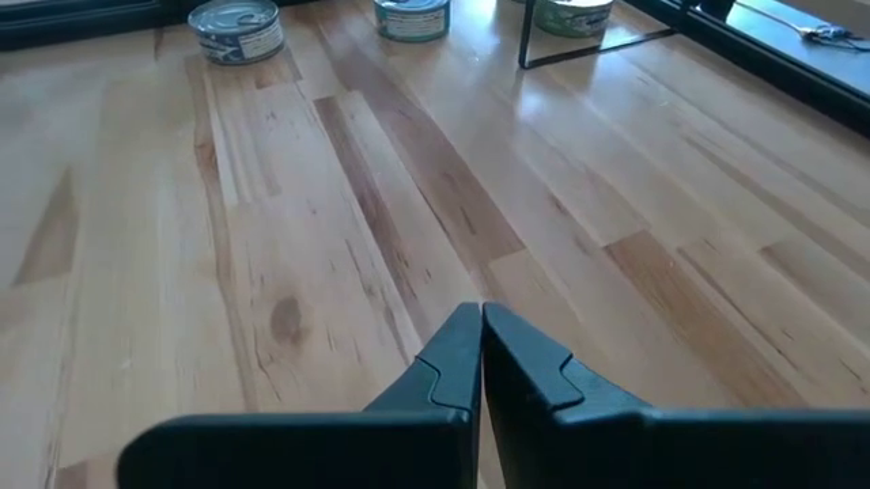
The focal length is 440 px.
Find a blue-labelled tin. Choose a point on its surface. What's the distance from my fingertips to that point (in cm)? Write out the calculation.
Where the fingertips would meet: pixel (486, 321), depth ~ 10.9 cm
Blue-labelled tin: pixel (412, 19), depth ~ 45.5 cm
Ahead = object depth - fingertip depth = 45.5 - 10.9 = 34.6 cm
Right of the fingertips ~ -4.3 cm
Down from the fingertips ~ -25.3 cm
Straight-line distance = sqrt(ahead**2 + right**2 + down**2) = sqrt(34.6**2 + (-4.3)**2 + (-25.3)**2) = 43.1 cm
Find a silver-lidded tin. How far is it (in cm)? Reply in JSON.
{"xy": [237, 26], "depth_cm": 42.7}
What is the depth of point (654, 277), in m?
0.27
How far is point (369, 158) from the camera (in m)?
0.34
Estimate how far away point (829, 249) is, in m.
0.29
